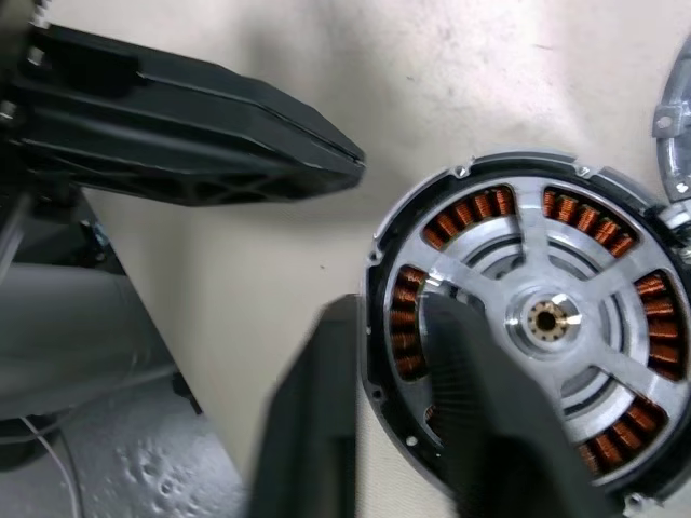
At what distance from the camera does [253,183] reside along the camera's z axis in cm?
10.2

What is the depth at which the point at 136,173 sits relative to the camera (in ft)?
0.314

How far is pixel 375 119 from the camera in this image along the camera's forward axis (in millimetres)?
151

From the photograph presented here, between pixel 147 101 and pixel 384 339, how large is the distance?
2.95 inches

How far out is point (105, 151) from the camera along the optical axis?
0.302 feet

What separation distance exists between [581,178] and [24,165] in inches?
5.09

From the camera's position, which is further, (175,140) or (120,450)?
(120,450)

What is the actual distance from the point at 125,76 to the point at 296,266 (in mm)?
72

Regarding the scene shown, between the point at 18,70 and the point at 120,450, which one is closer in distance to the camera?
the point at 18,70

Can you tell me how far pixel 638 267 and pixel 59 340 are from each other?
28.0 cm

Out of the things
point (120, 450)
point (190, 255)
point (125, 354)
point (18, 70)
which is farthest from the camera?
point (120, 450)

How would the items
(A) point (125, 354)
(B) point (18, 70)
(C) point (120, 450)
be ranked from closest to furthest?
(B) point (18, 70)
(A) point (125, 354)
(C) point (120, 450)

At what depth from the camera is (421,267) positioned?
0.331 ft

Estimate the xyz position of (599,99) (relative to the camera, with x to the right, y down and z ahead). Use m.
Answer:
(0.092, -0.056, 0.150)

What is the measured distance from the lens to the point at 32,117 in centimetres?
9.2

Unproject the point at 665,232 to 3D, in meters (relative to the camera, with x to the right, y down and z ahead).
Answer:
(0.075, -0.006, 0.098)

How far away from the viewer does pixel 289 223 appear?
0.143 m

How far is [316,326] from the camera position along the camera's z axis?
0.266 ft

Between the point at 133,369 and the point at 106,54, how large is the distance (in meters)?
0.249

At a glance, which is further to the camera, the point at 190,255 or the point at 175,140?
the point at 190,255

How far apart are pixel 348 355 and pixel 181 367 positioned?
0.289ft

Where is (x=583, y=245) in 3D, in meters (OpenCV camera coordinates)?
(0.057, -0.003, 0.099)

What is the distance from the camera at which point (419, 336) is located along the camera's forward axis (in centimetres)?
9.7
